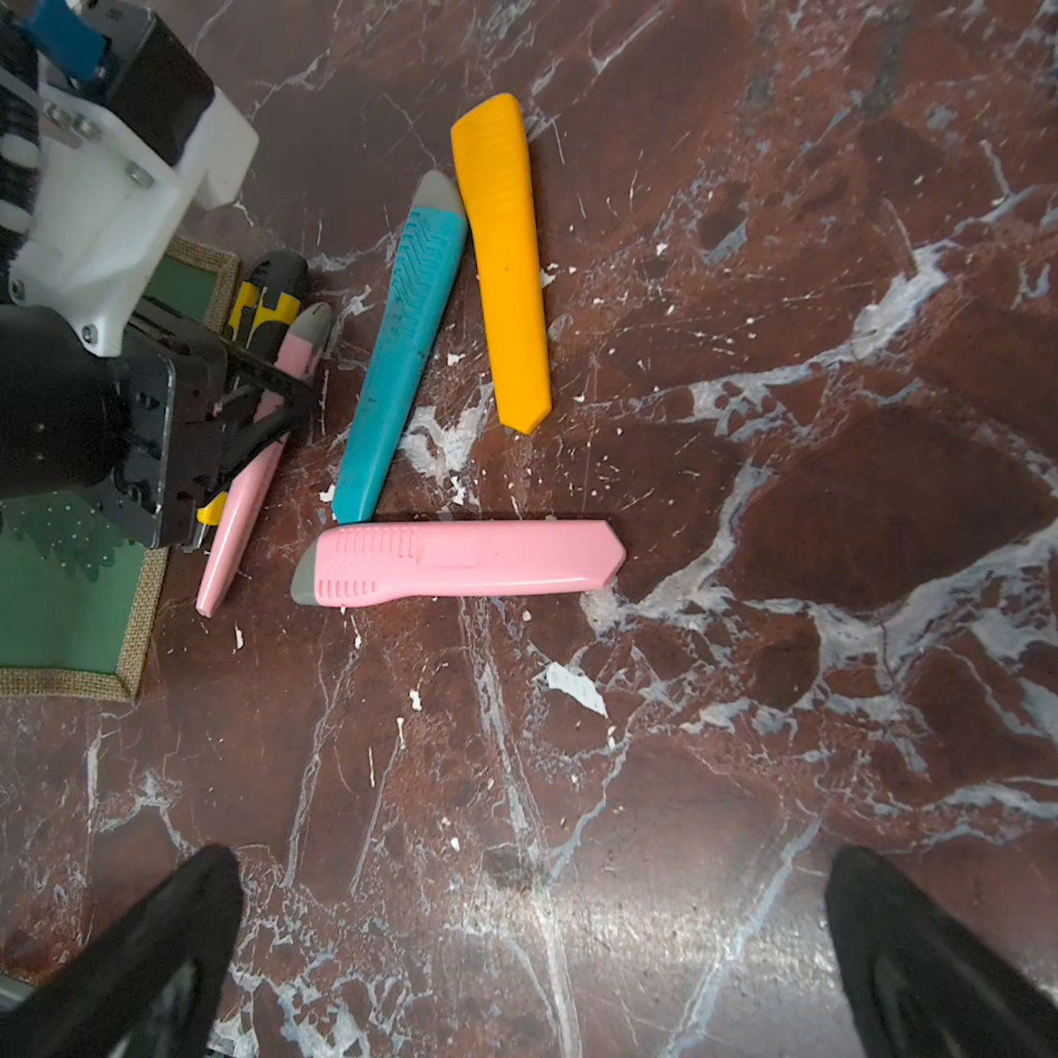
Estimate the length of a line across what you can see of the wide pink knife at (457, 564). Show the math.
True span ~ 2.9 cm
Edge pixels: (455, 521), (460, 596)
Apparent span = sqrt((460 - 455)**2 + (596 - 521)**2) = 75 px
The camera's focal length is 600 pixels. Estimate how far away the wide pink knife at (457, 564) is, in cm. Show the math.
Distance from the camera = focal length * true span / apparent span = 600 * 2.9 / 75 = 23.2 cm
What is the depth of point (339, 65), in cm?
33.8
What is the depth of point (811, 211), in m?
0.208
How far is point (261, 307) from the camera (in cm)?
31.2
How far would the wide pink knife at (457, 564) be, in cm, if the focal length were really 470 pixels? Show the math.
Distance from the camera = focal length * true span / apparent span = 470 * 2.9 / 75 = 18.2 cm
